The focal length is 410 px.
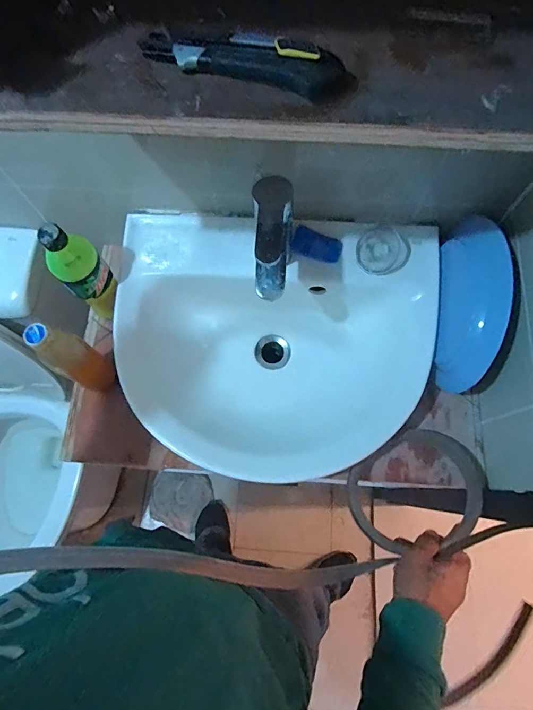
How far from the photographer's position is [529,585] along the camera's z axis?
4.090 feet

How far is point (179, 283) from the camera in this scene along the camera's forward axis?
0.663 metres

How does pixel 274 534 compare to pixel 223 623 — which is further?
pixel 274 534

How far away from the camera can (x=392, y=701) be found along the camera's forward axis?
39.0 cm

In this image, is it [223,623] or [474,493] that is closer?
[223,623]

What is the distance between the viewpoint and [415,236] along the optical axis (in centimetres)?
61.0

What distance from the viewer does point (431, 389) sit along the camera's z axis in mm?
642

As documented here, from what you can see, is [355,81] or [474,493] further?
[474,493]

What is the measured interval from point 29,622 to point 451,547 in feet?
1.514

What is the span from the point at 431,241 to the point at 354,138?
36.2 centimetres

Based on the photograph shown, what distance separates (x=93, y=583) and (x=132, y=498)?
3.321 feet

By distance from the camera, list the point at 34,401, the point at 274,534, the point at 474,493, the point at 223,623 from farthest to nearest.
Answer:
the point at 274,534, the point at 34,401, the point at 474,493, the point at 223,623

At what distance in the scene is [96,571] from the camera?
351 millimetres

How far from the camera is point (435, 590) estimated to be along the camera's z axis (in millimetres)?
444

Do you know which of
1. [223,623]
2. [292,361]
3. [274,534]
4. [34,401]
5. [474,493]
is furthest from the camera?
[274,534]

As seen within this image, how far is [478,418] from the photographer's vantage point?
0.621 metres

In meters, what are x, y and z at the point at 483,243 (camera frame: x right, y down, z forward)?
(0.289, -0.149, 0.540)

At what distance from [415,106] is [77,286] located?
46.9 centimetres

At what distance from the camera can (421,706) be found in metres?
0.376

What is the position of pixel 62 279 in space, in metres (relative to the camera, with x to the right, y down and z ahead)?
(-0.271, -0.100, 0.541)

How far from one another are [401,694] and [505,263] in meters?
0.488

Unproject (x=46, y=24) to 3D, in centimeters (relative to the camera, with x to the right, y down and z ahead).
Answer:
(-17.4, -26.2, 32.1)

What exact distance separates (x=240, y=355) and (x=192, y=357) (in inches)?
3.21
